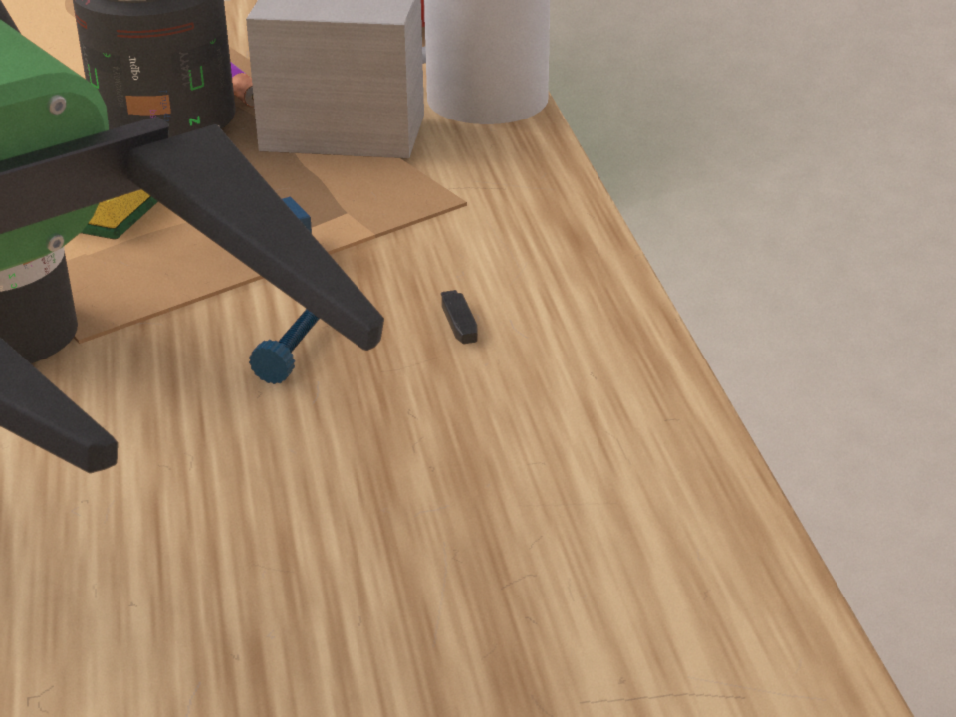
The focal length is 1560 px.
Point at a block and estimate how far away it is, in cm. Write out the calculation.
Location: (337, 76)
Edge pixels: (252, 79), (422, 79)
Apparent span = 422 − 252 = 170 px
True span ≈ 9.5 cm
Depth = focal length × true span / apparent span = 1560 × 9.5 / 170 = 87.2 cm
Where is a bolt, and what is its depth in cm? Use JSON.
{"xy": [279, 354], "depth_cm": 68.0}
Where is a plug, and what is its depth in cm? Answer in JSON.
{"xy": [459, 317], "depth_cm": 72.0}
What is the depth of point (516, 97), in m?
0.900
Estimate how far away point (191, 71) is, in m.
0.852
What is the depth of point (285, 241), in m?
0.393
